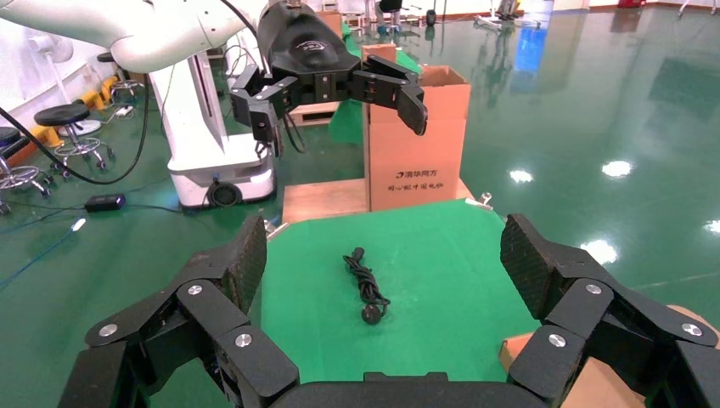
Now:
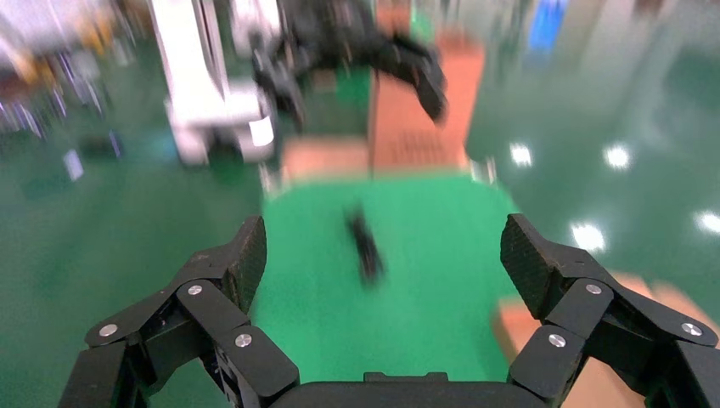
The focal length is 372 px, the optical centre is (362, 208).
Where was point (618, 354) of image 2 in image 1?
on the gripper
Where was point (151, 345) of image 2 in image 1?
on the gripper
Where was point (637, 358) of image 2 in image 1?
on the gripper
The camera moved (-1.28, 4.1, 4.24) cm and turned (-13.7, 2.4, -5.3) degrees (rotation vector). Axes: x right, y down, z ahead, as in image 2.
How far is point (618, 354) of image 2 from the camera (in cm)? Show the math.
Same point in image 1: it moves with the camera, so can't triangulate
Depth by eye ≈ 9.5 cm
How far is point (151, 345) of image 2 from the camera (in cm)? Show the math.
Same point in image 1: it moves with the camera, so can't triangulate
Depth by eye ≈ 8.8 cm
